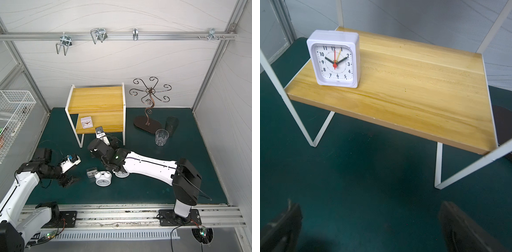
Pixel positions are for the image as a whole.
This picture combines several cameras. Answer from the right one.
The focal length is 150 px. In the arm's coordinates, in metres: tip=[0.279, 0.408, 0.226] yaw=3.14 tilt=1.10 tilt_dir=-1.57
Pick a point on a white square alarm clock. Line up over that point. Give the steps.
White square alarm clock: at (334, 59)
Going straight down, the gripper lands at: (369, 233)
Error right in the image ≈ -0.046 m
Error up in the image ≈ 0.165 m
Image right, in the arm's axes = (cos(yaw), sin(yaw)) = (cos(3.14), sin(3.14)) = (-1.000, 0.002)
Image up, in the arm's axes = (-sin(yaw), cos(yaw)) = (-0.002, -1.000)
Move = error right · image right + error up · image up = -0.046 · (-1.000, 0.002) + 0.165 · (-0.002, -1.000) = (0.046, -0.165) m
New position = tip + move = (0.279, 0.408) + (0.046, -0.165) = (0.325, 0.243) m
Distance to move = √(0.046² + (-0.165)²) = 0.171 m
Lined up already (within 0.02 m)? 0.171 ≥ 0.02, so no
